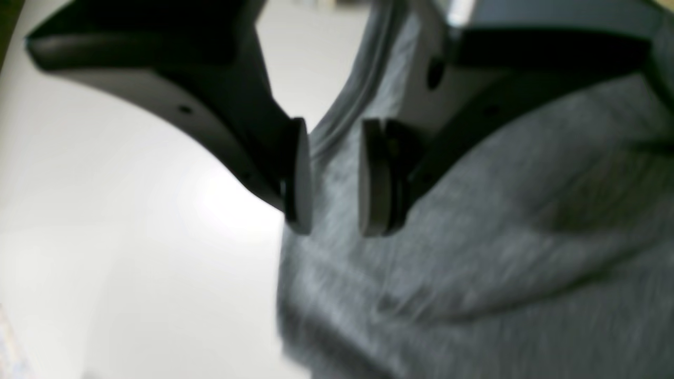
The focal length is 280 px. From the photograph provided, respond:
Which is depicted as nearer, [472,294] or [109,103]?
[472,294]

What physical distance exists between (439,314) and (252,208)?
169mm

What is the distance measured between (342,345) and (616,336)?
162 mm

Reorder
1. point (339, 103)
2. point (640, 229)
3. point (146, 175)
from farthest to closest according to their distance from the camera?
1. point (146, 175)
2. point (339, 103)
3. point (640, 229)

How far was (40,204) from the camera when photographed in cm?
40.4

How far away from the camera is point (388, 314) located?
0.197 m

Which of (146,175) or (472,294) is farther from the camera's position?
(146,175)

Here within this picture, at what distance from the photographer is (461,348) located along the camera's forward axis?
0.590 ft

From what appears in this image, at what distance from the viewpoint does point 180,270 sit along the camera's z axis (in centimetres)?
28.3

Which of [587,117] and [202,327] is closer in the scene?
[587,117]

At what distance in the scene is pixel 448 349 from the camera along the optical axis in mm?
183

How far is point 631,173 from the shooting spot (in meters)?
0.146

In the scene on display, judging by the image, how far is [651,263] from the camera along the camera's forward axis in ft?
0.471

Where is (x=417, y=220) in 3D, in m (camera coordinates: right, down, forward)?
(0.056, 0.021, 0.194)

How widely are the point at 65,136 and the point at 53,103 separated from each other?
6.8cm

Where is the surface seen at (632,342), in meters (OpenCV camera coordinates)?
(0.157, 0.081, 0.145)

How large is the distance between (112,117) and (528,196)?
1.391ft

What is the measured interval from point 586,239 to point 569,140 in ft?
0.181

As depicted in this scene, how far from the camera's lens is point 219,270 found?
263 mm

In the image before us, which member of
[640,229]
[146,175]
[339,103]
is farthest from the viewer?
[146,175]

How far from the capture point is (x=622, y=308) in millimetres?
149

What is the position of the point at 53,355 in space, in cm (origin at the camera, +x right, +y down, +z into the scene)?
(-39.5, 23.1, 38.2)

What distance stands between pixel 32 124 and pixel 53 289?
0.255 m
